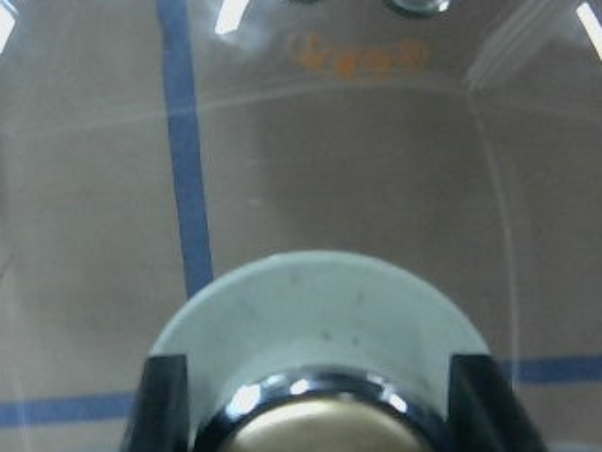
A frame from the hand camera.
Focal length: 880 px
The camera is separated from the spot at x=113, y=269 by 0.306 m.
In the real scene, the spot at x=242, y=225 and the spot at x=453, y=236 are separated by 0.074 m, point to point.
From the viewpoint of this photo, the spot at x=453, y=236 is 0.308 m away.
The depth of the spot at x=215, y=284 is 0.165 m.
